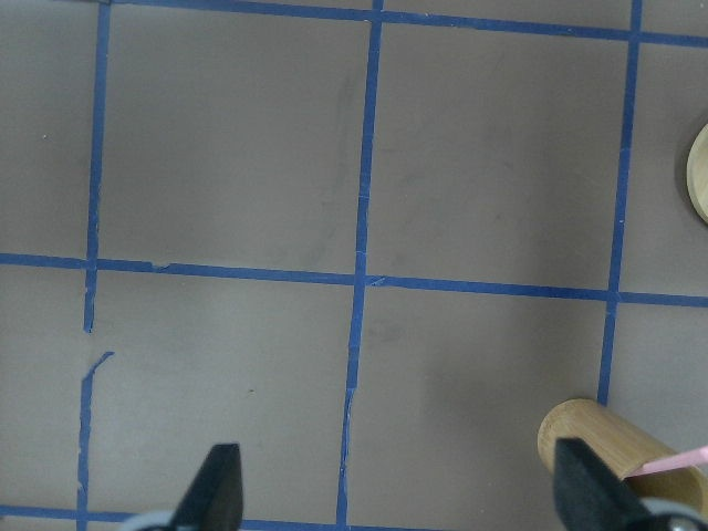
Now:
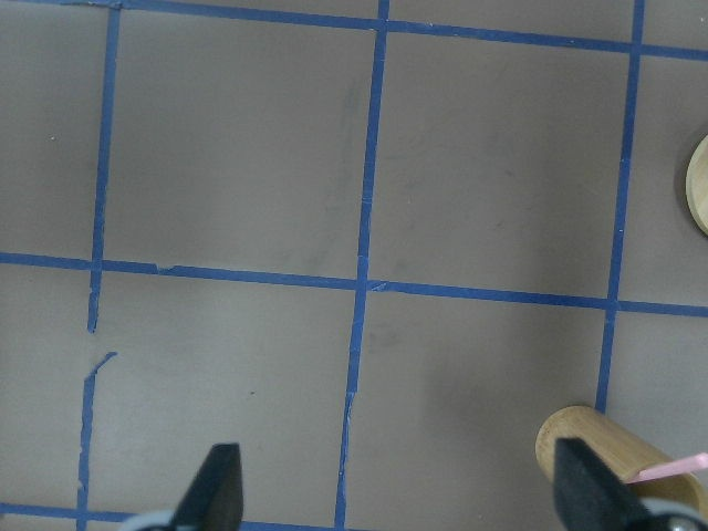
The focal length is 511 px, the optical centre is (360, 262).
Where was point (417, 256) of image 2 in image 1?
[416, 250]
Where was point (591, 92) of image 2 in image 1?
[589, 81]
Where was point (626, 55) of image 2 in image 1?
[625, 43]
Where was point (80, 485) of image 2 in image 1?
[79, 485]
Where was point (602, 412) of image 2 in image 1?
[604, 404]
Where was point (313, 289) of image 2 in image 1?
[311, 285]
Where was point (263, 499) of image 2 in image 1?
[264, 497]
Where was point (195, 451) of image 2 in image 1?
[194, 450]
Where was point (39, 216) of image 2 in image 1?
[32, 215]
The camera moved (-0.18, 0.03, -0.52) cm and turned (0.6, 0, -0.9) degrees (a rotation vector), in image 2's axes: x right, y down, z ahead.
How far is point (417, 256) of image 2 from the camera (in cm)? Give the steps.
In image 1: (416, 250)
Lens distortion: small
Corrected for the turn = (416, 250) rotated by (-0.6, 0, 0.9) degrees = (416, 256)
Shift in x = 416 - 417 = -1 px, too small to triangulate
Estimated depth: about 47.7 cm
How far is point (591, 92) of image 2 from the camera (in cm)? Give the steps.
In image 1: (589, 81)
Lens distortion: small
Corrected for the turn = (589, 81) rotated by (-0.6, 0, 0.9) degrees = (591, 91)
Shift in y = 91 - 92 = -1 px, too small to triangulate
Estimated depth: about 47.3 cm
